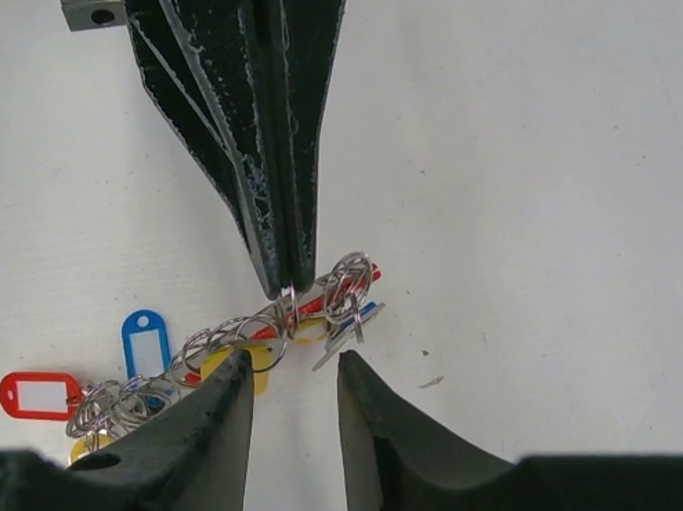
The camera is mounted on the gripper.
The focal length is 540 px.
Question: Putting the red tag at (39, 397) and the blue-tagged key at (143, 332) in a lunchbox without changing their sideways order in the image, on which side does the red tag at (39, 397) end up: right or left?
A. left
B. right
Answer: A

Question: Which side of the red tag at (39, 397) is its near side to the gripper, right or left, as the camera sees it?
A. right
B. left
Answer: A

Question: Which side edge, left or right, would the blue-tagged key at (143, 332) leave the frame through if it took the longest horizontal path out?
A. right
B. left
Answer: A

